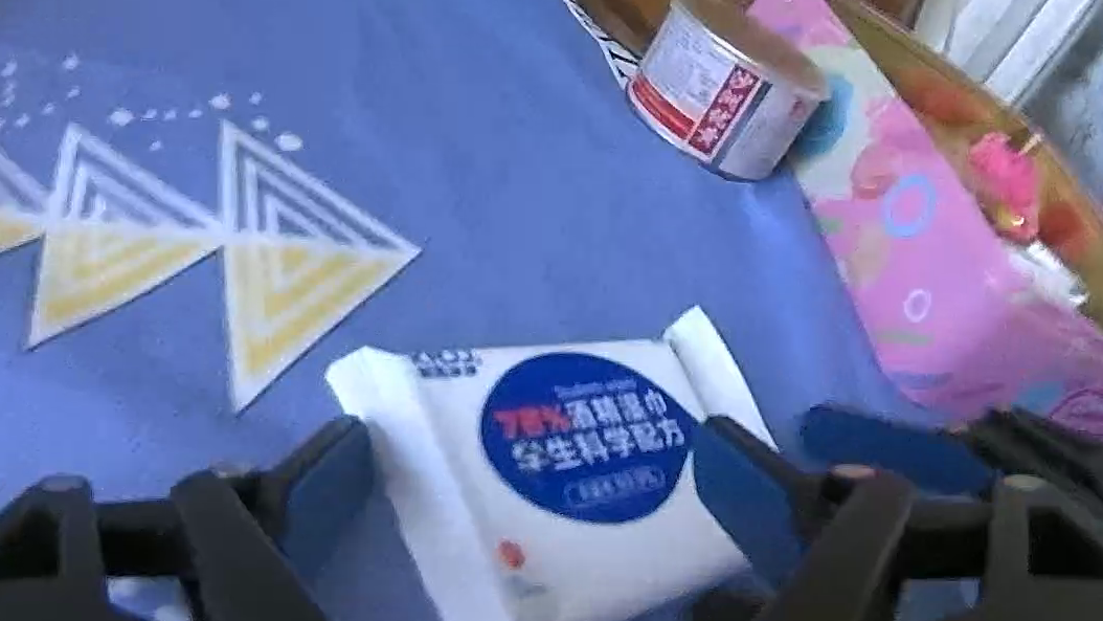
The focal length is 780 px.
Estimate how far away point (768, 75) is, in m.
0.319
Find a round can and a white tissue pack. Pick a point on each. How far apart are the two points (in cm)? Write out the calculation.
Round can: at (720, 86), depth ≈ 32.6 cm
White tissue pack: at (539, 473), depth ≈ 15.4 cm
Gap in the image plane ≈ 13.9 cm
Depth gap = 32.6 - 15.4 = 17.2 cm
Distance = √(gap in the image plane² + depth gap²) = √(13.9² + 17.2²) = 22.1 cm
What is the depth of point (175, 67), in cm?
22.3
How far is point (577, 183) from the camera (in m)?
0.282
